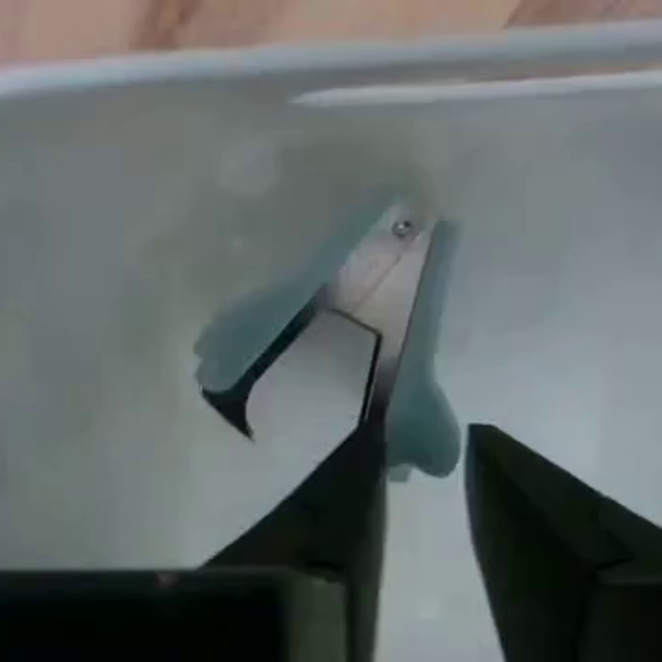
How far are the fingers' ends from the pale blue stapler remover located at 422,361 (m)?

0.028

